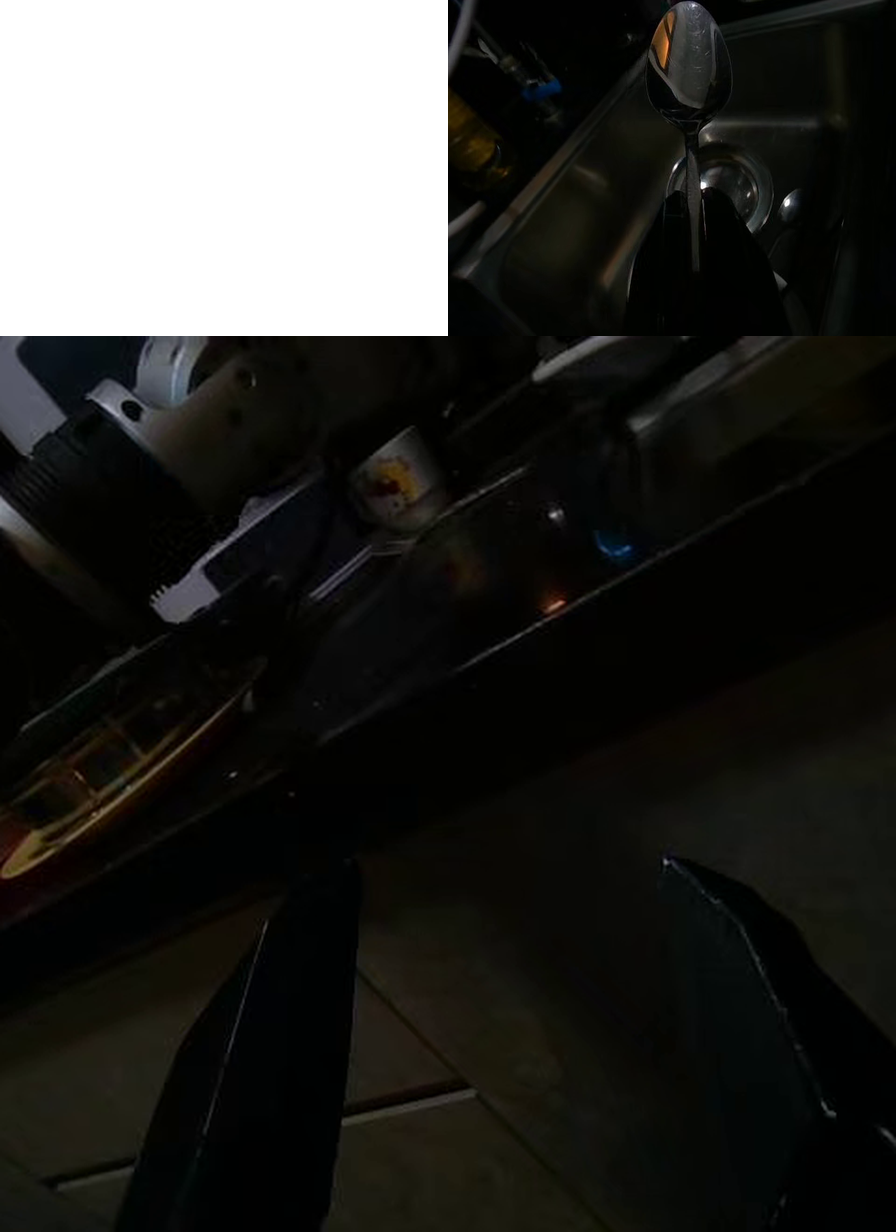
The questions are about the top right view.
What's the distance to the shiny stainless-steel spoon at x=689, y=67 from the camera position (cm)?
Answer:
12.3 cm
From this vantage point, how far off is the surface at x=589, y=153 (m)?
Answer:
0.438 m
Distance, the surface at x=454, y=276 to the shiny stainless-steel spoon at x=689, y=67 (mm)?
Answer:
352 mm
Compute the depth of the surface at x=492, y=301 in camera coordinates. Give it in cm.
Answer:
29.3 cm
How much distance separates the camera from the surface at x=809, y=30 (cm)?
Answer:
39.1 cm
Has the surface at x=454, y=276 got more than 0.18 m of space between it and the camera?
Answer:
yes
